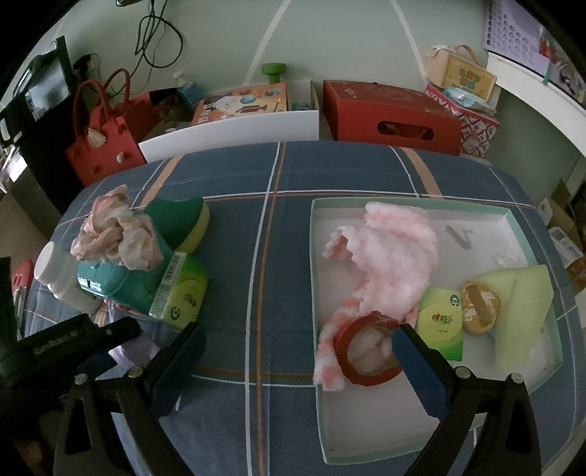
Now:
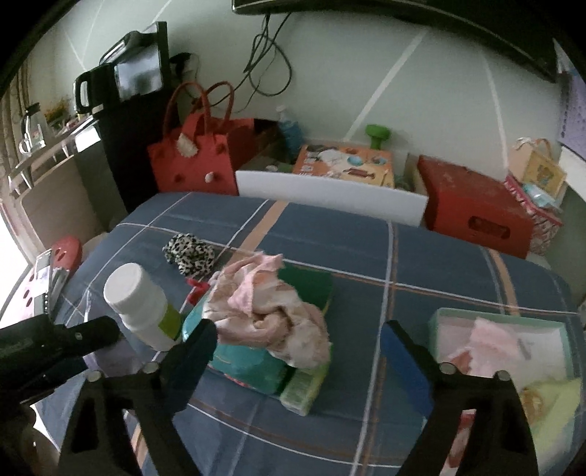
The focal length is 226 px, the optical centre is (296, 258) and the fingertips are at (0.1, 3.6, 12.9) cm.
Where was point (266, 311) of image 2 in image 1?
[105, 226]
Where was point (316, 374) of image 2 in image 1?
[173, 283]
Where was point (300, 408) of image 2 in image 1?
[162, 317]
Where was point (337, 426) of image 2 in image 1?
[223, 341]
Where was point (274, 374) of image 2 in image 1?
[141, 290]
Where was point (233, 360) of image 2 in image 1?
[99, 279]
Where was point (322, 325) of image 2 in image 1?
[151, 229]
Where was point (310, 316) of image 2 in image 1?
[141, 223]
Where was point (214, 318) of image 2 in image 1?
[77, 246]
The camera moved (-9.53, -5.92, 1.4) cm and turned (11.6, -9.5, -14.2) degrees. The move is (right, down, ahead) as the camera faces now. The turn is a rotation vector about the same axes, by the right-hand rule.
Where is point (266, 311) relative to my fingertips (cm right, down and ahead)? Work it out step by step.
In image 1: (105, 226)
Lens distortion: too large to triangulate
Estimated depth ≈ 13.1 cm
Right of the camera = (x − centre x) × depth / focal length = (266 − 296) × 13.1 / 226 = -1.7 cm
Down from the camera = (y − centre y) × depth / focal length = (311 − 258) × 13.1 / 226 = 3.1 cm
Offset = (right, down, depth) − fingertips = (-1.7, 3.1, 13.1) − (0.1, 3.6, 12.9) = (-1.8, -0.5, 0.2) cm
Between the fingers? yes
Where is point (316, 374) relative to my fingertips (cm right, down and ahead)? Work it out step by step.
In image 1: (173, 283)
Lens distortion: too large to triangulate
Estimated depth ≈ 16.3 cm
Right of the camera ≈ 1.6 cm
Down from the camera ≈ 9.2 cm
Offset = (right, down, depth) − fingertips = (1.6, 9.2, 16.3) − (0.1, 3.6, 12.9) = (1.5, 5.6, 3.4) cm
Between the fingers? no
